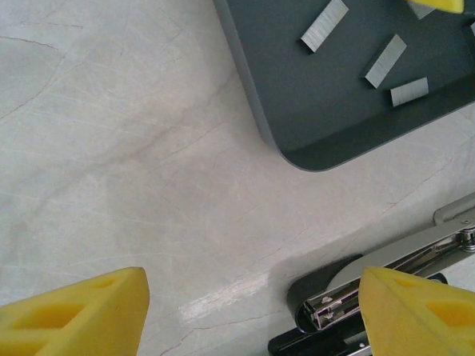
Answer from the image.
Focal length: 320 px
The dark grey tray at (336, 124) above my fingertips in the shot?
Yes.
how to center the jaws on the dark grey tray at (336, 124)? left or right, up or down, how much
Move 5.6 centimeters to the right and 0.5 centimeters up.
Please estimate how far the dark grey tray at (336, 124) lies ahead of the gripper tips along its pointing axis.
Around 13.2 centimeters forward.
